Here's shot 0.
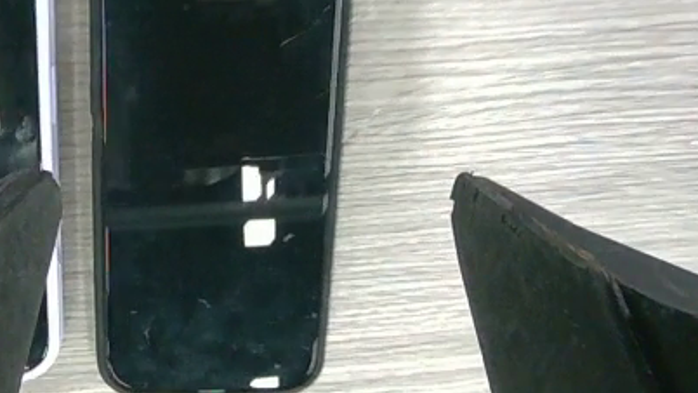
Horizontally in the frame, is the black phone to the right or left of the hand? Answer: Left
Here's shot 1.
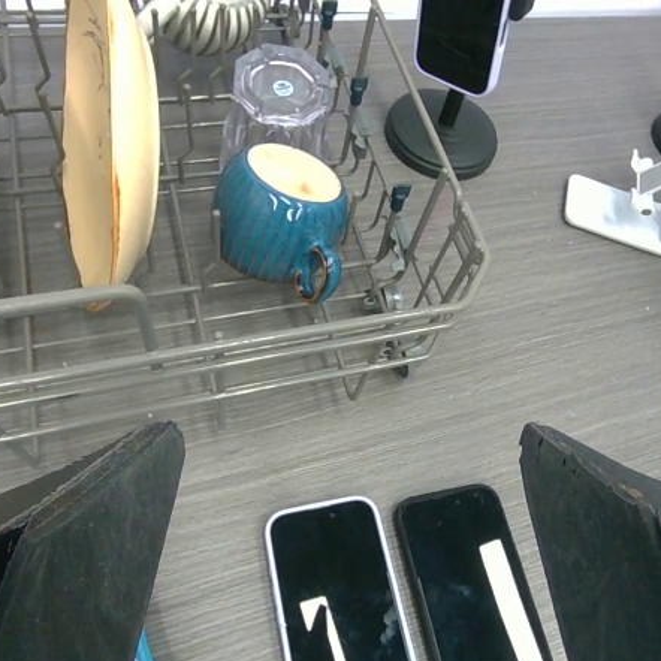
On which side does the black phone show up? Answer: Right
